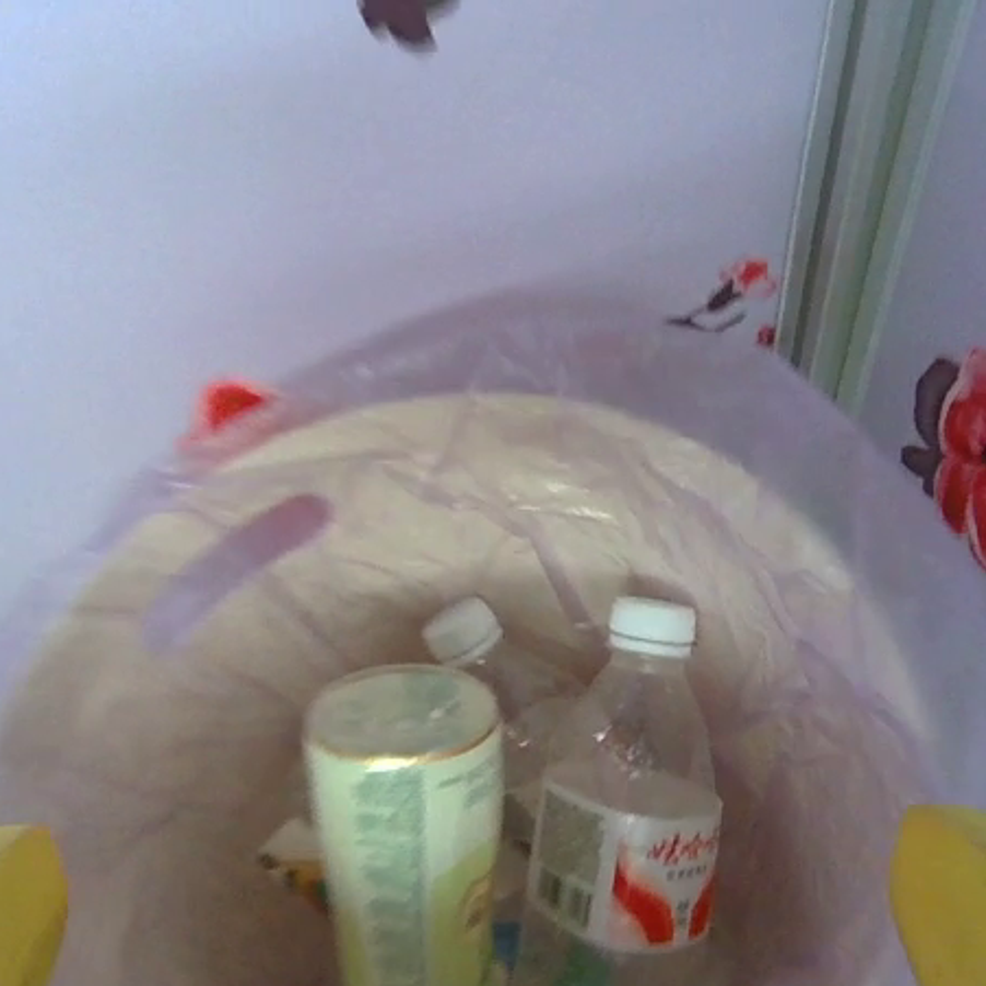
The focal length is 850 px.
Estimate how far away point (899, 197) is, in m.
0.340
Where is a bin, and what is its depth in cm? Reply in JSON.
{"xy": [169, 656], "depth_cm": 31.9}
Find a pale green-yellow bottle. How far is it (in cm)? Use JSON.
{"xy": [403, 842], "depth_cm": 26.4}
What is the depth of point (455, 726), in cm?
27.3
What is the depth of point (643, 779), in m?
0.302
